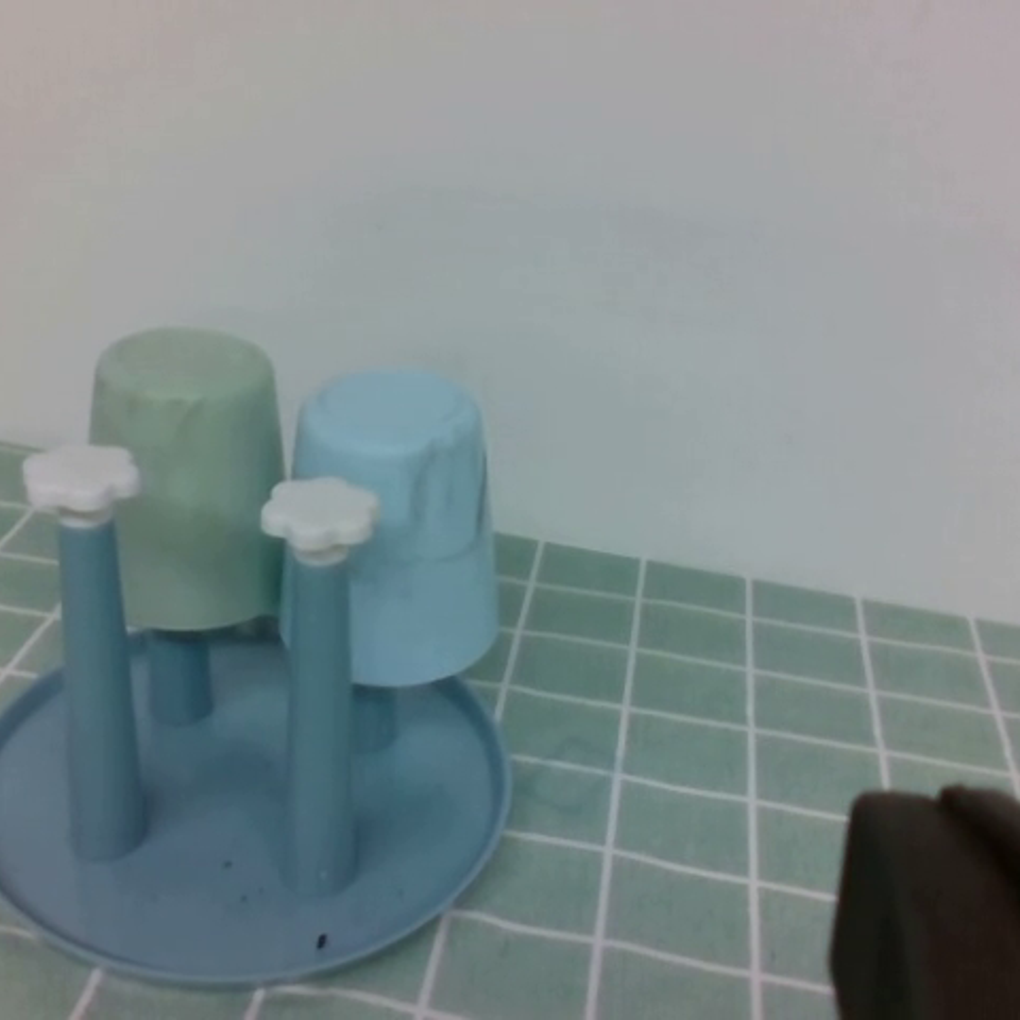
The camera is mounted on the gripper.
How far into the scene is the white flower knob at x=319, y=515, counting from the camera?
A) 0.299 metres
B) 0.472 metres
A
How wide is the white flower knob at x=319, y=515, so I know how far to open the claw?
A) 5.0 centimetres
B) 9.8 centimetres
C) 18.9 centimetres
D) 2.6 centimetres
D
